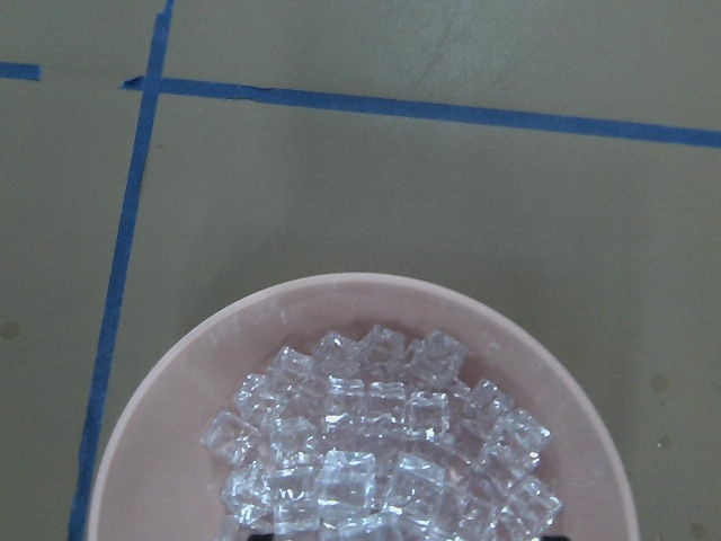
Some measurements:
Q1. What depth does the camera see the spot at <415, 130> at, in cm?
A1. about 30.7 centimeters

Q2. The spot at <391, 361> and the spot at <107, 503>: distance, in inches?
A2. about 5.3 inches

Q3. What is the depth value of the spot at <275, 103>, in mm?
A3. about 313 millimeters

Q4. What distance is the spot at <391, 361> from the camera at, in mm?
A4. about 259 millimeters

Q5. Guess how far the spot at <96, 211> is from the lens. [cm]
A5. about 31.1 centimeters

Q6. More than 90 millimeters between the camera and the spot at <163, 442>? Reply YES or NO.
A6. YES

